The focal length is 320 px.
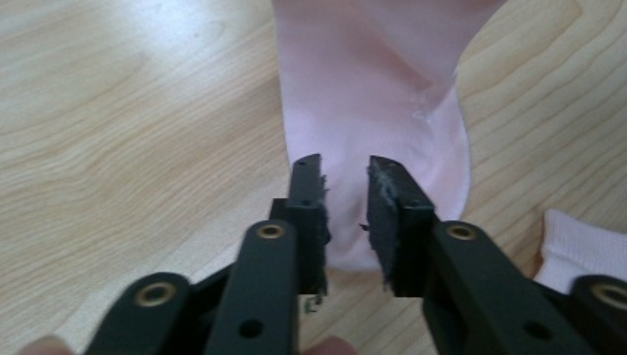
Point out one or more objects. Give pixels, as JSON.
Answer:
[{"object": "taut band", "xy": [370, 95]}]

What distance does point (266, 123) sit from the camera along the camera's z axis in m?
0.139

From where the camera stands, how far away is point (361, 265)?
0.325 feet

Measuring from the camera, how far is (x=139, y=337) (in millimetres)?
49

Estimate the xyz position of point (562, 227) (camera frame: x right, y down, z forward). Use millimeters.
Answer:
(97, 19, 122)

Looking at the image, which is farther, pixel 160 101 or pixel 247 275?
pixel 160 101

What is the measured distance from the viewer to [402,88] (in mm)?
130

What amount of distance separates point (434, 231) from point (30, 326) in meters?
0.125

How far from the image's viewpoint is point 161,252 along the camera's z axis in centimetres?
11.3

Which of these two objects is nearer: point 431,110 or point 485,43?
point 431,110

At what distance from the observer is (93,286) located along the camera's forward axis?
0.107 metres

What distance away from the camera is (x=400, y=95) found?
0.131 metres

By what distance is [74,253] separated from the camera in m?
0.111

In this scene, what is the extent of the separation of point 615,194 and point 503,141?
4.8 cm

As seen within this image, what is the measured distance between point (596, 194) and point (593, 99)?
0.054 meters

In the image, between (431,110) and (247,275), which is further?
(431,110)

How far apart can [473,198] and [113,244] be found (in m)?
0.137

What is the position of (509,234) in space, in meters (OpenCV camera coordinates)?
(0.076, 0.022, 0.122)
